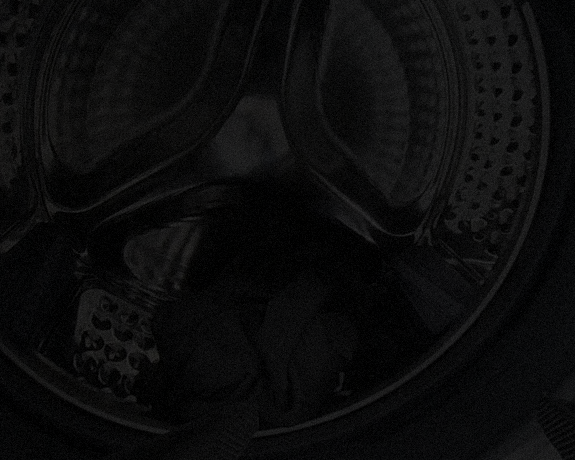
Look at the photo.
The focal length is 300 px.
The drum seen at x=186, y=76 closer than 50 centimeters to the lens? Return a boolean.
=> true
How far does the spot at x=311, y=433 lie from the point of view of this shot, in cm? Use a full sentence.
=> The spot at x=311, y=433 sits 16.6 centimeters from the camera.
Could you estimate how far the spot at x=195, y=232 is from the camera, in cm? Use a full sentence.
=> Measured from the camera, the spot at x=195, y=232 is 36.0 centimeters away.
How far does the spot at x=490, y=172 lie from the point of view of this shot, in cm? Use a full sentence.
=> The depth of the spot at x=490, y=172 is 27.1 centimeters.
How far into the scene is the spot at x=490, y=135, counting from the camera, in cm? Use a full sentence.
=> From where the picture was taken, the spot at x=490, y=135 is about 26.4 centimeters away.
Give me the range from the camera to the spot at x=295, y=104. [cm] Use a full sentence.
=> As far as I can tell, the spot at x=295, y=104 is 27.9 centimeters from the camera.
